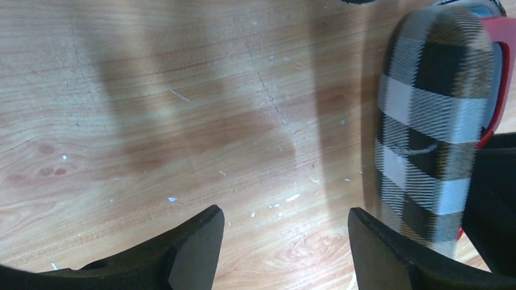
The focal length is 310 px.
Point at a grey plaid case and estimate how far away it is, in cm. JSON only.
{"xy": [438, 63], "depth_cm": 12.5}
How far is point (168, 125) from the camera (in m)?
0.144
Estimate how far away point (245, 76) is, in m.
0.147
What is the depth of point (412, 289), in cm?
7.3
